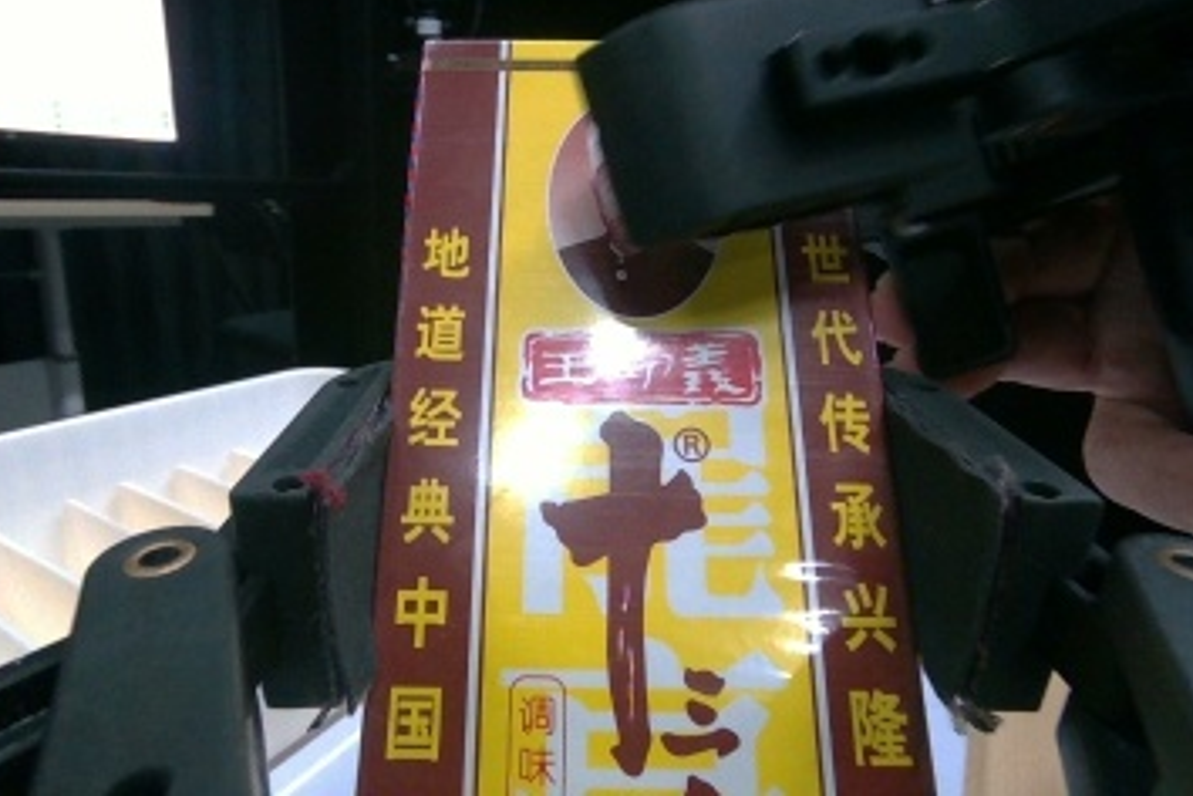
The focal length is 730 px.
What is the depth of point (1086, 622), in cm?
6.3
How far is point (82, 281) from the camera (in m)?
1.988
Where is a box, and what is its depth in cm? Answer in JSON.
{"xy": [645, 625], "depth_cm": 8.3}
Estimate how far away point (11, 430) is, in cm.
160.8
